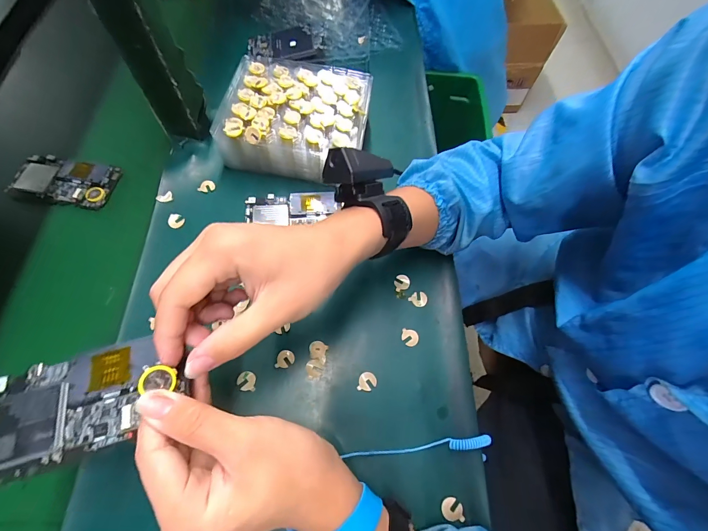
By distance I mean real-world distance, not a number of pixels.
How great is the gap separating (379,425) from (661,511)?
0.674ft

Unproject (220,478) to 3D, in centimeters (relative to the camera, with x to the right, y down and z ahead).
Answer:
(-7.6, 12.1, 18.8)

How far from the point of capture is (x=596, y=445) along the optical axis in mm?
283

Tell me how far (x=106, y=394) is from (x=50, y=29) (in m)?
0.66

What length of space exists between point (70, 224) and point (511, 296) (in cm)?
60.5

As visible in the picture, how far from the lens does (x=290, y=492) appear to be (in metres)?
0.20

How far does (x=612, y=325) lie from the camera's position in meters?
0.25

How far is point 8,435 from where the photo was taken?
202 millimetres

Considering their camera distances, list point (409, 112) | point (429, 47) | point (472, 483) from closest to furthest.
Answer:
point (472, 483)
point (409, 112)
point (429, 47)

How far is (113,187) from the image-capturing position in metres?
0.42

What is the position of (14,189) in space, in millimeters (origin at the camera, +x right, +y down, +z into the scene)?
(-425, -96, 414)

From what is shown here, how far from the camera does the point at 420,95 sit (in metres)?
0.53

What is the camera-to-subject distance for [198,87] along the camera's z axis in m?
0.40

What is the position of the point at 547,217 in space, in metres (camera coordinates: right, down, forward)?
(0.193, -0.048, 0.331)

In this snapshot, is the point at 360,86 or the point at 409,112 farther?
the point at 409,112

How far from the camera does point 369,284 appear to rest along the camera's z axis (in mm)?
378

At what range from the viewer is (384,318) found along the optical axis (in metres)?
0.36

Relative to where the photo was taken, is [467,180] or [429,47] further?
[429,47]

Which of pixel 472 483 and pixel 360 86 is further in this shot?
pixel 360 86

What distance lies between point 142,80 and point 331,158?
0.818ft

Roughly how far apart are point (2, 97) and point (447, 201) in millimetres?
719

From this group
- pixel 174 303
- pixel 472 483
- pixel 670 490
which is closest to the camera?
pixel 174 303

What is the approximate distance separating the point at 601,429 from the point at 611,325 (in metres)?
0.11
